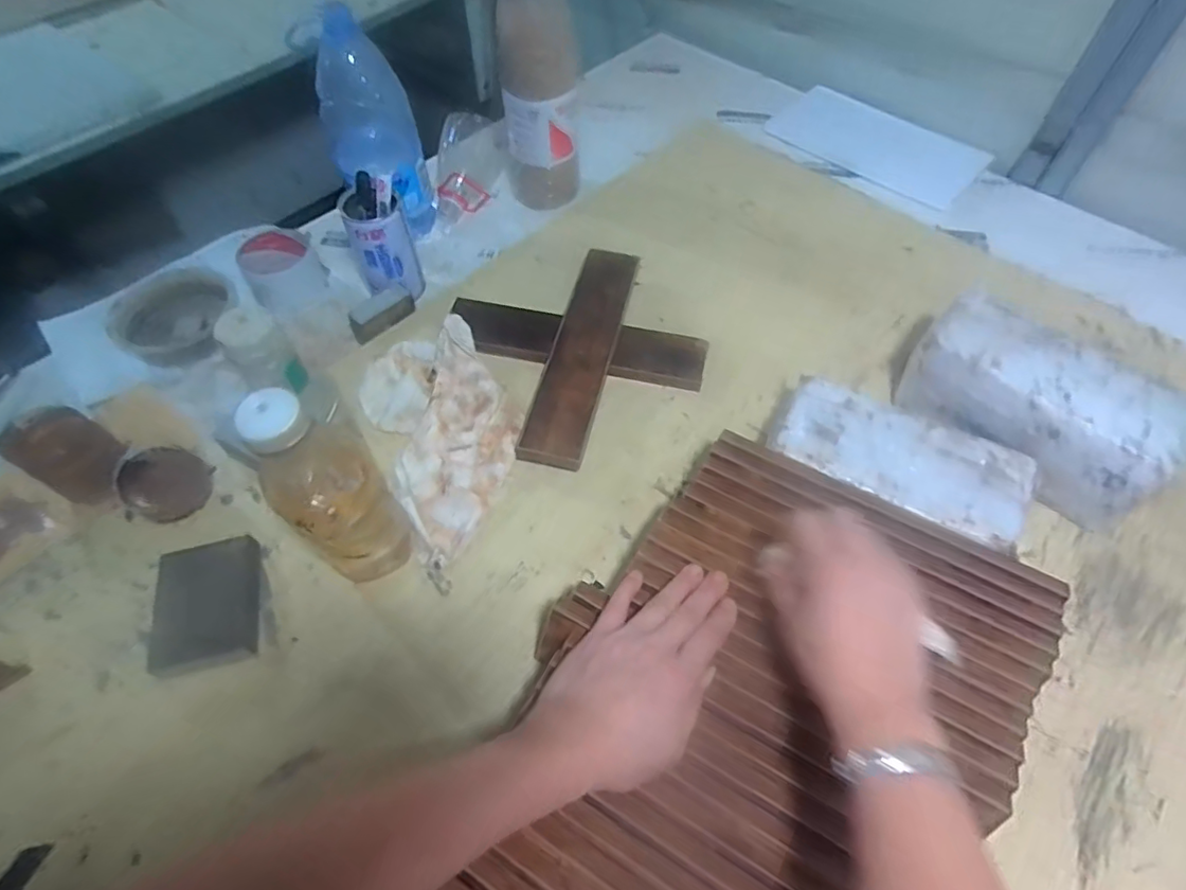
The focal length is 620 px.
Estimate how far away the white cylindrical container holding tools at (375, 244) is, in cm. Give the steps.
Edge pixels: (349, 189), (419, 298)
Actual span ≈ 14.1 cm
Span in pixels = √((419 − 349)² + (298 − 189)²) = 130 px
Depth = focal length × actual span / span in pixels = 620 × 14.1 / 130 = 67.2 cm
